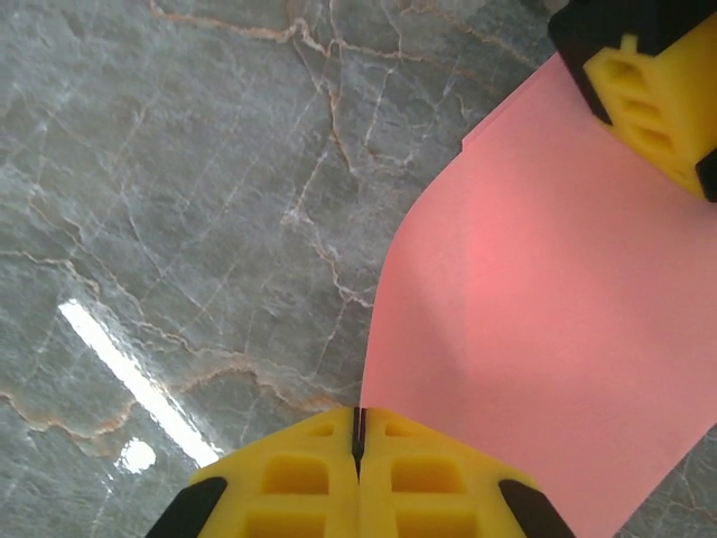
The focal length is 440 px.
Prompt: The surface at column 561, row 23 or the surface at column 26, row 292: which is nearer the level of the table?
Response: surface at column 26, row 292

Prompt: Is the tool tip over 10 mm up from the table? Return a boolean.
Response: True.

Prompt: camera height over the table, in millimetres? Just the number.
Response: 117

